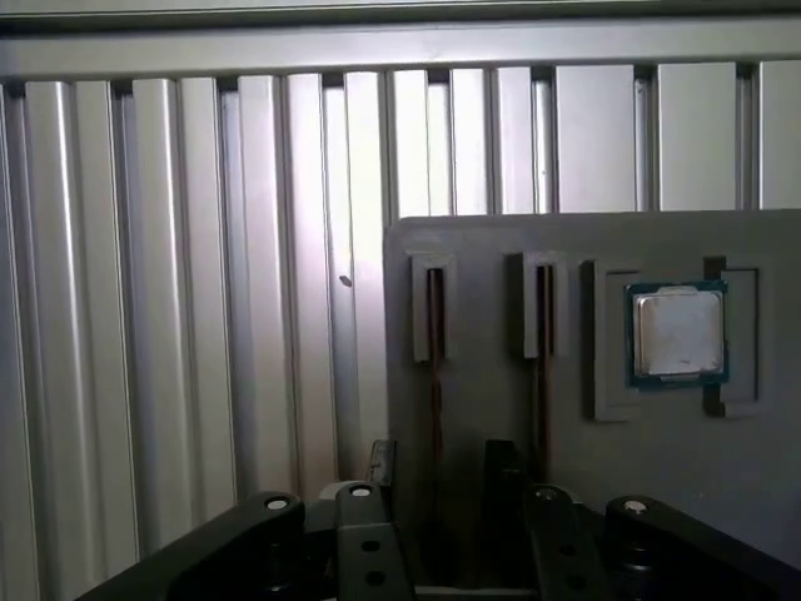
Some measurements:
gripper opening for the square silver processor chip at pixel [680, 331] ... 0.033 m
